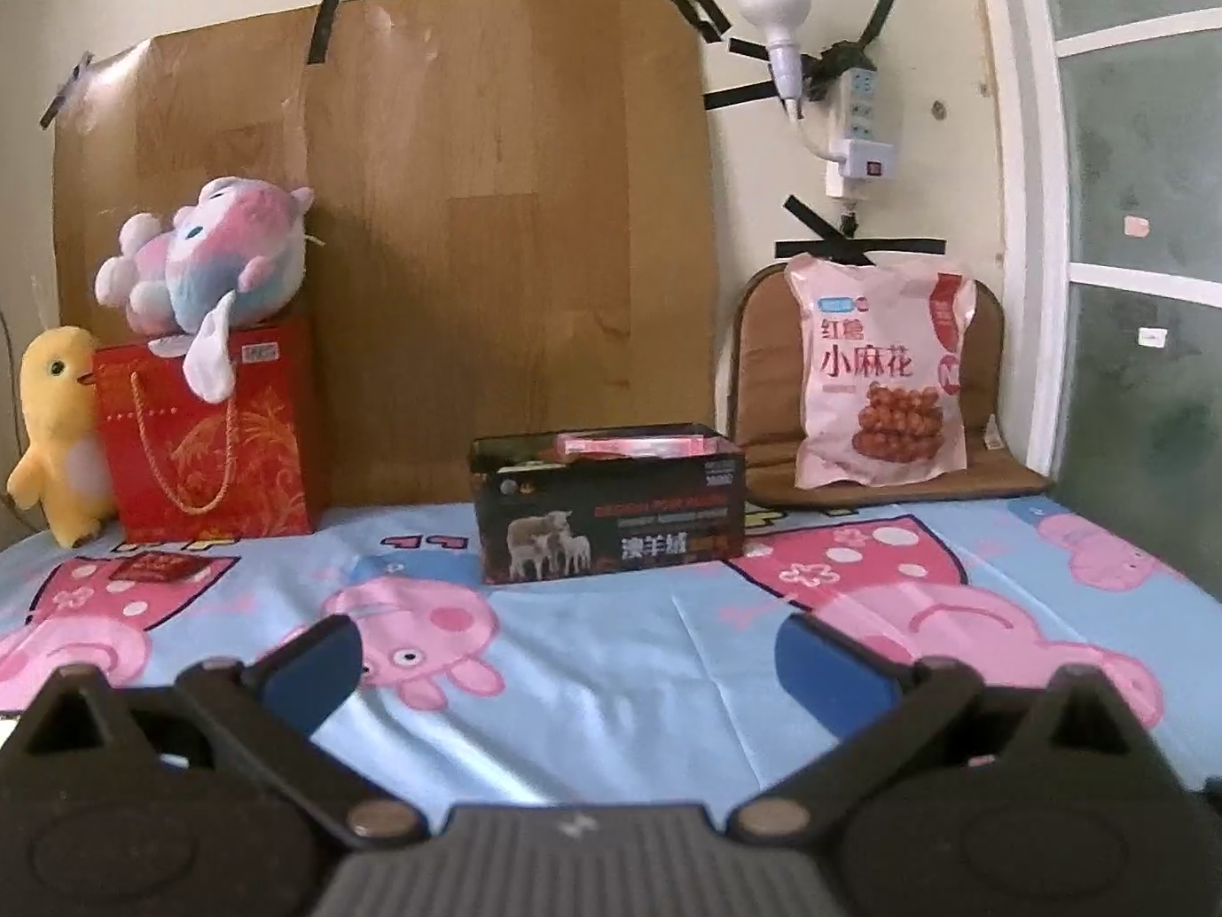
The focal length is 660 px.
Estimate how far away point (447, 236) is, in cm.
61.1
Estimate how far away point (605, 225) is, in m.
0.615
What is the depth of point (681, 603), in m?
0.430
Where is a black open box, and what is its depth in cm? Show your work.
Pixel: (608, 512)
Opposite edges: (475, 512), (744, 491)
Size in the image = √((744 − 475)² + (512 − 491)²) = 270 px
Physical size ≈ 19.6 cm
Distance from the camera = focal length × physical size / size in the image = 660 × 19.6 / 270 = 47.9 cm
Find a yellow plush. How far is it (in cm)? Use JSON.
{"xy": [61, 448], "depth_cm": 50.1}
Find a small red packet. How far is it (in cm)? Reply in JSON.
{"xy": [159, 568], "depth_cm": 47.0}
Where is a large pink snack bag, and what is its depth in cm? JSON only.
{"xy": [881, 381], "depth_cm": 59.0}
